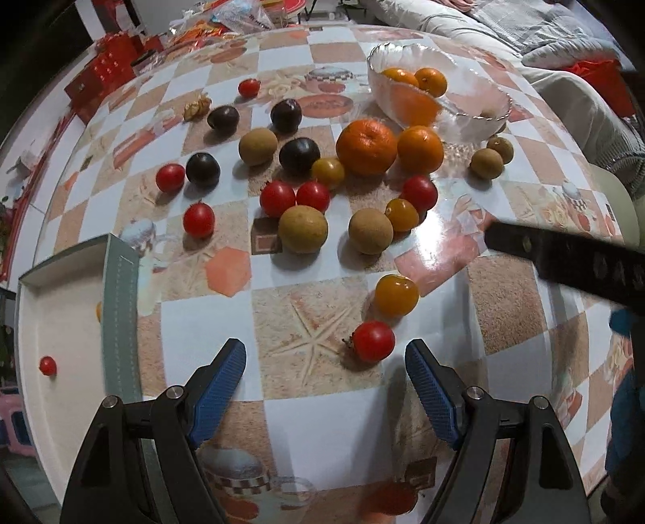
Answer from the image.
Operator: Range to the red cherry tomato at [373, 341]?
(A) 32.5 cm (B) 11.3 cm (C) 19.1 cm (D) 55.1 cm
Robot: B
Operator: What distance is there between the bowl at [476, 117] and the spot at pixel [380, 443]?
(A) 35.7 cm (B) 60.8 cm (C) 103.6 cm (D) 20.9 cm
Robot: D
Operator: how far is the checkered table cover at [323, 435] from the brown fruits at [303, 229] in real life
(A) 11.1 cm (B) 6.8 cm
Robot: A
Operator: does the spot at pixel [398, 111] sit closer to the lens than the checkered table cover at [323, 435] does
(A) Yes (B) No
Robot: B
